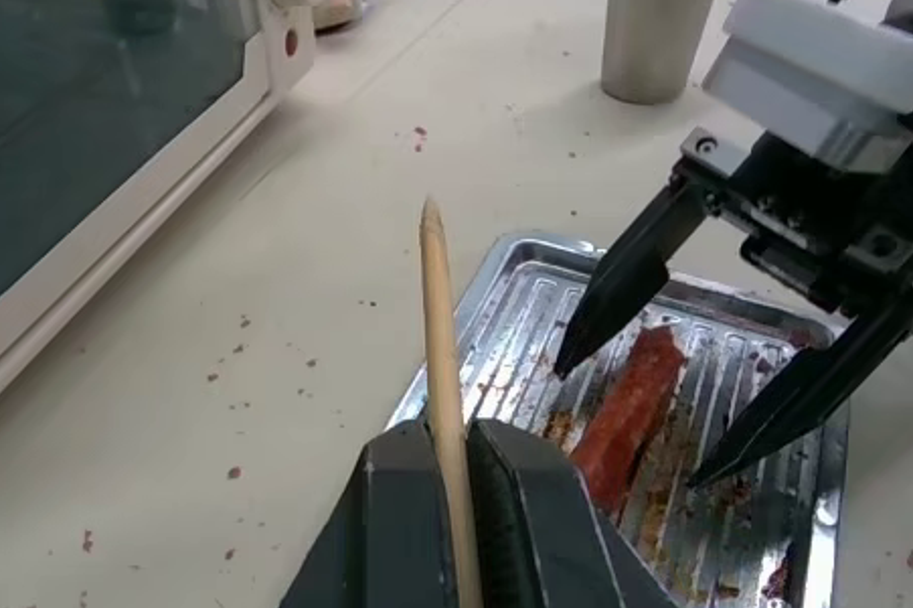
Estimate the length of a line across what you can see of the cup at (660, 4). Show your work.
Real size ≈ 5.3 cm
Edges: (607, 0), (710, 9)
Size in pixels = √((710 − 607)² + (9 − 0)²) = 103 px
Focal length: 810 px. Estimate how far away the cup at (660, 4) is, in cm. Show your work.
Depth = focal length × real size / size in pixels = 810 × 5.3 / 103 = 41.7 cm
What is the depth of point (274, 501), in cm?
25.7
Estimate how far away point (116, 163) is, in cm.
31.4
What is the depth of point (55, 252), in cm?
29.5
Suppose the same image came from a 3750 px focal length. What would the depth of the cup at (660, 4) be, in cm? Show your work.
Depth = focal length × real size / size in pixels = 3750 × 5.3 / 103 = 193.0 cm
